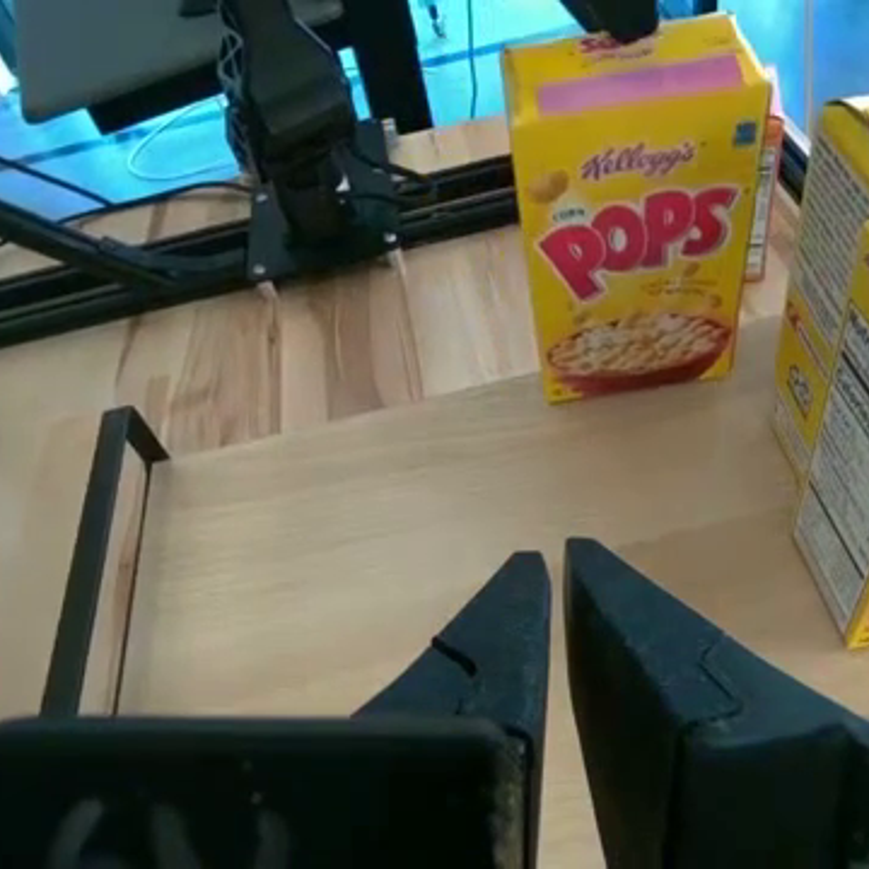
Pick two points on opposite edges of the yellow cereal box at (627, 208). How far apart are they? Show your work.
Actual size ≈ 7.0 cm
Edges: (523, 224), (754, 190)
Apparent size = √((754 − 523)² + (224 − 190)²) = 233 px
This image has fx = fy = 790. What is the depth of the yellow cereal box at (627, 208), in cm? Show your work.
Distance = focal length × actual size / apparent size = 790 × 7.0 / 233 = 23.7 cm
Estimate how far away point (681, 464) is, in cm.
28.3
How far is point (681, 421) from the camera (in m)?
0.29
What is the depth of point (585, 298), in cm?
26.5
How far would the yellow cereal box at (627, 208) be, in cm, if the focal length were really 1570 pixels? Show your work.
Distance = focal length × actual size / apparent size = 1570 × 7.0 / 233 = 47.2 cm
